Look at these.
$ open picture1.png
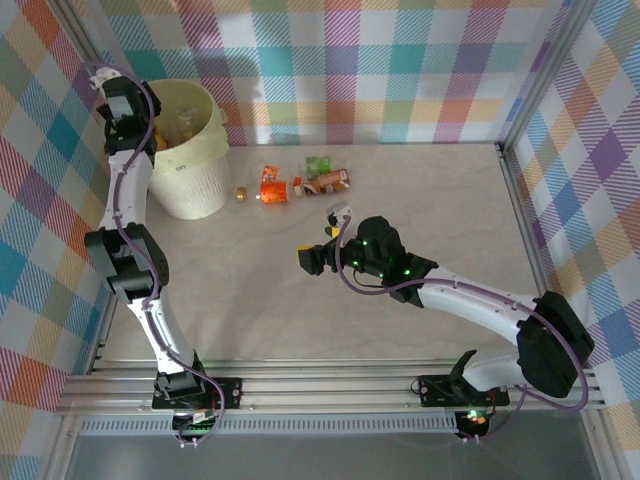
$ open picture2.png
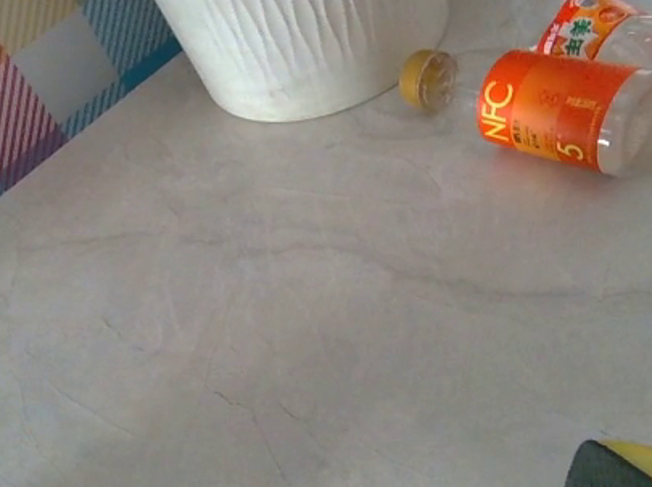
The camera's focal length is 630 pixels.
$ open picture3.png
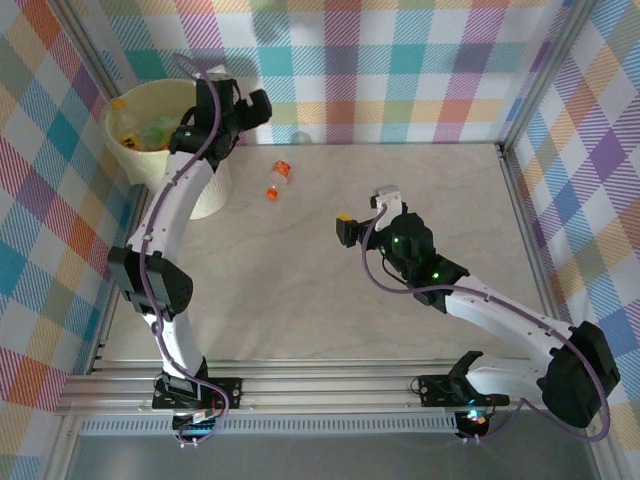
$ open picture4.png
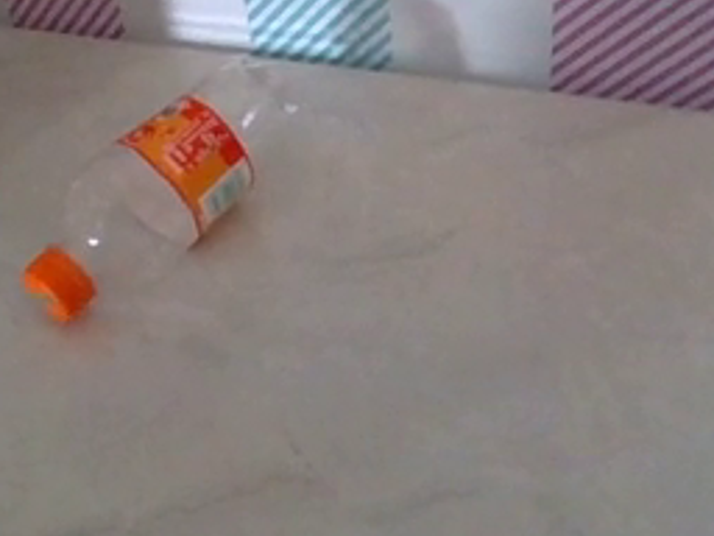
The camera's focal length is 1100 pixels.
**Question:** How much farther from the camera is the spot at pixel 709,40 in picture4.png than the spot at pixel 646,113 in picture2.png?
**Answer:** 187 mm

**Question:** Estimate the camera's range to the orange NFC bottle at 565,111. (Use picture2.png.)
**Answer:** 358 mm

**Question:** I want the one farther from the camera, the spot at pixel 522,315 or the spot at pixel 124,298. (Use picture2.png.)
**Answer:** The spot at pixel 124,298

